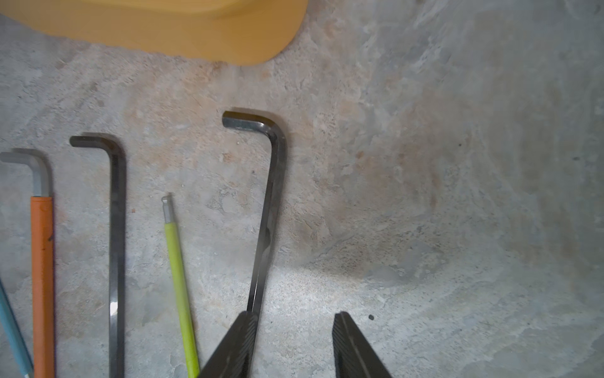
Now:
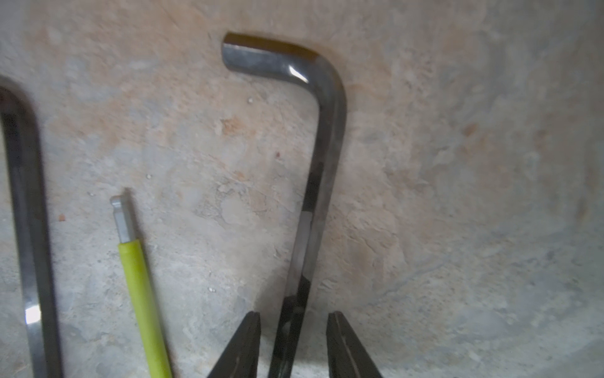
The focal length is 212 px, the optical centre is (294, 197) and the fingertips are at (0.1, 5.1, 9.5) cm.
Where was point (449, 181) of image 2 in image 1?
[351, 184]
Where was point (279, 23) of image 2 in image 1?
[253, 103]
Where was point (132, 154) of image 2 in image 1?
[174, 173]
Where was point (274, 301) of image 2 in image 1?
[251, 260]
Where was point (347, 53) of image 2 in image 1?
[289, 116]
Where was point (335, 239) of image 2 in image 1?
[287, 220]
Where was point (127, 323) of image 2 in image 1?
[165, 276]
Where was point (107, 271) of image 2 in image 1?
[156, 242]
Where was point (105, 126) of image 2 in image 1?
[161, 158]
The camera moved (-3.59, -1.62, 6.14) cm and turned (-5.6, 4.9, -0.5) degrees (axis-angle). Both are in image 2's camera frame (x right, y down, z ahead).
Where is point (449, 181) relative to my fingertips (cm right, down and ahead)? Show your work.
Match in image 1: (351, 184)
Lens distortion: small
Without the rotation = (351, 184) rotated by (5.6, -4.9, 0.5) degrees = (333, 164)
Shift in x = 333 - 449 = -116 px
Pixels from centre = 333 - 294 = 39 px
Depth = (focal length * move right - pixels from centre * move ahead) / shift = (212 * (-3.59) - 39 * 6.14) / (-116) = (-761.08 - 239.46) / (-116) = -1000.54 / (-116) = 8.6 cm
Right of the camera = (x - centre x) * depth / focal length = (449 - 294) * 8.6 / 212 = 6.3 cm
Down from the camera = (y - centre y) * depth / focal length = (181 - 197) * 8.6 / 212 = -0.6 cm
Offset = (right, down, depth) - fingertips = (6.3, -0.6, 8.6) - (0.1, 5.1, 9.5) = (6.2, -5.7, -0.9) cm
Would closing now pinch that exact spot? no
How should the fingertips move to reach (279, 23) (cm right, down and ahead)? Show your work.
Match in image 1: (253, 103)
Lens distortion: small
Without the rotation = (253, 103) rotated by (5.6, -4.9, 0.5) degrees = (232, 74)
Shift in y = 74 - 23 = 51 px
Pixels from centre = 74 - 197 = -123 px
Depth = (focal length * move down - pixels from centre * move ahead) / shift = (212 * (-1.62) - (-123) * 6.14) / 51 = (-343.44 - (-755.22)) / 51 = 411.78 / 51 = 8.1 cm
Right of the camera: about -0.6 cm
Down from the camera: about -6.2 cm
Offset = (right, down, depth) - fingertips = (-0.6, -6.2, 8.1) - (0.1, 5.1, 9.5) = (-0.7, -11.3, -1.4) cm
Would closing now pinch that exact spot? no
